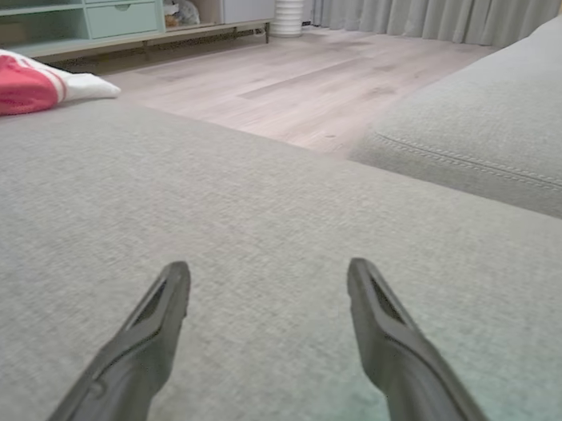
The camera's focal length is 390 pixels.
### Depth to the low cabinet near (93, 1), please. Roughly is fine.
about 1874mm

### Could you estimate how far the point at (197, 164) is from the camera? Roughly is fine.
about 241mm

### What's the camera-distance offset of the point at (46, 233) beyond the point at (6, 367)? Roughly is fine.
about 59mm

